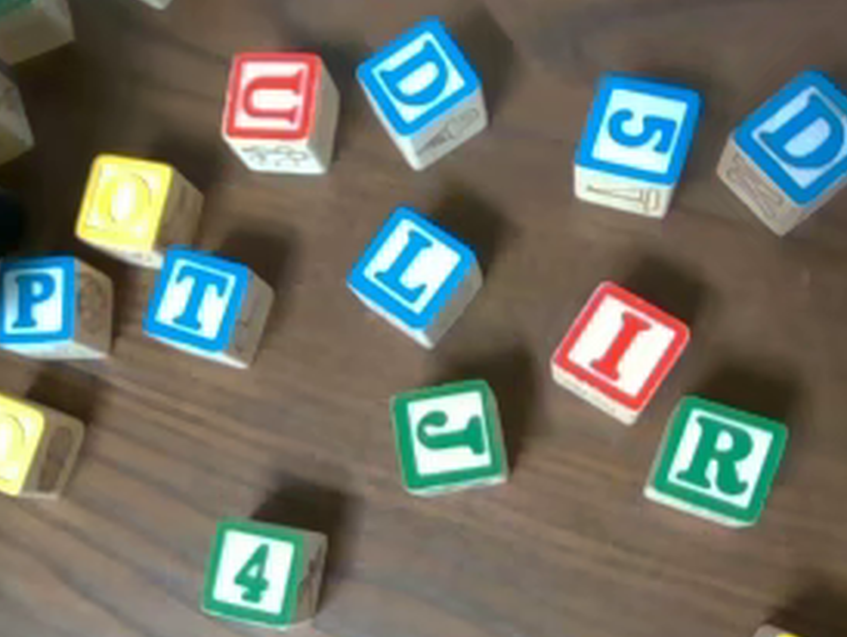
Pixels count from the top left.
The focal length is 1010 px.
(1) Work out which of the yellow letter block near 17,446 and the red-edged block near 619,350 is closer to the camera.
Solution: It's the red-edged block.
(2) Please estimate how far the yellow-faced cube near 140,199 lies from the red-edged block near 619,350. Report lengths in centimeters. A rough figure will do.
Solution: About 16 cm, straight-line.
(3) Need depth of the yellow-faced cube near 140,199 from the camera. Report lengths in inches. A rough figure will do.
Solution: Roughly 13 in from the viewpoint.
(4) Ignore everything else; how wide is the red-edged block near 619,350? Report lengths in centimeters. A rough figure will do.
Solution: Best guess: 3 cm.
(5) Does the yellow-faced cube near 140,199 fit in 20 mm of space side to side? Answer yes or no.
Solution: No
